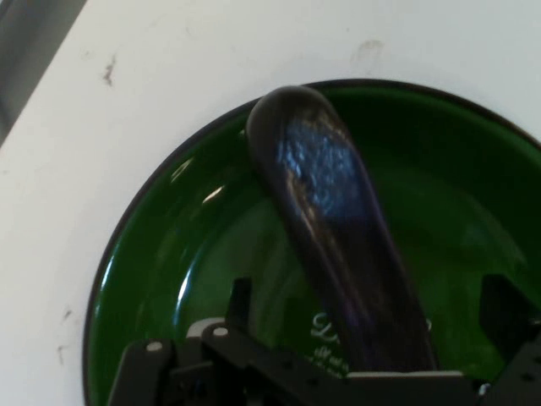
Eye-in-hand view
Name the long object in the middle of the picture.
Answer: An eggplant
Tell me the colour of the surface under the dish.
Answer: The surface is white.
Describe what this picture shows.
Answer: A dark purple eggplant lies in a green dish with a dark rim on a scuffed white surface, with black gripper parts along the bottom edge.
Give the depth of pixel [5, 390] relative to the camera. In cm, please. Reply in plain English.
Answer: Looks like 26.3 cm.
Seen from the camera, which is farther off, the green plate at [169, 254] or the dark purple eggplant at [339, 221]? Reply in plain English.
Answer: The green plate sits farther back.
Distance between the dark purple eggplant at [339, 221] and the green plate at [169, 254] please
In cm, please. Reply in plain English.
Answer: 10.2 cm or so.
